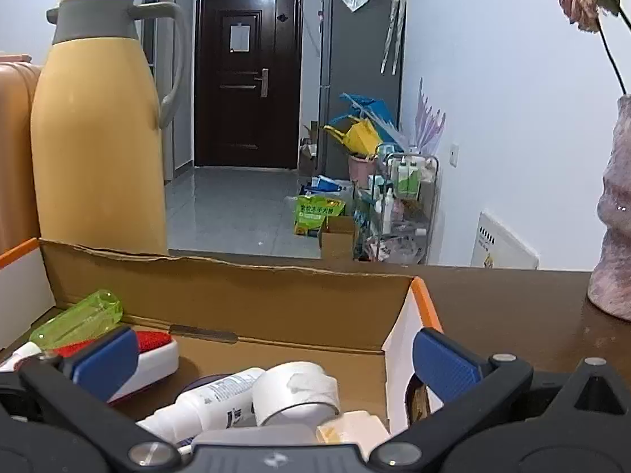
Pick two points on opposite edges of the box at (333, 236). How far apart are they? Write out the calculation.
Physical span ≈ 18.4 cm
Endpoints: (318, 236), (356, 238)
Span in the image = √((356 - 318)² + (238 - 236)²) = 38 px
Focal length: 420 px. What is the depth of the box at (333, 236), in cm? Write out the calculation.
Distance from the camera = focal length · physical span / span in the image = 420 · 18.4 / 38 = 203.4 cm
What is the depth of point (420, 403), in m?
0.215
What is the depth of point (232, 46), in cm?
420.7
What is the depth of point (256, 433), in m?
0.186
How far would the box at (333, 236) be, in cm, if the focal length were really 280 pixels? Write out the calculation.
Distance from the camera = focal length · physical span / span in the image = 280 · 18.4 / 38 = 135.6 cm
